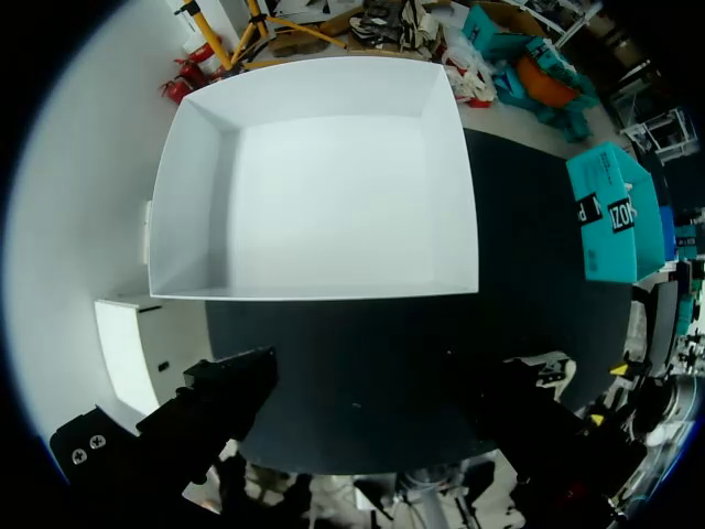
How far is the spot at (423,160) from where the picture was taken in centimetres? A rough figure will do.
The estimated depth of the spot at (423,160) from the camera is 34 cm.
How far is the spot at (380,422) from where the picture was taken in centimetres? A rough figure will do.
The estimated depth of the spot at (380,422) from the camera is 35 cm.
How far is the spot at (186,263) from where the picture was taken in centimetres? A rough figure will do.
The estimated depth of the spot at (186,263) from the camera is 28 cm.
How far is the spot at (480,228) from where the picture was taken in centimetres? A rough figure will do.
The estimated depth of the spot at (480,228) from the camera is 34 cm.
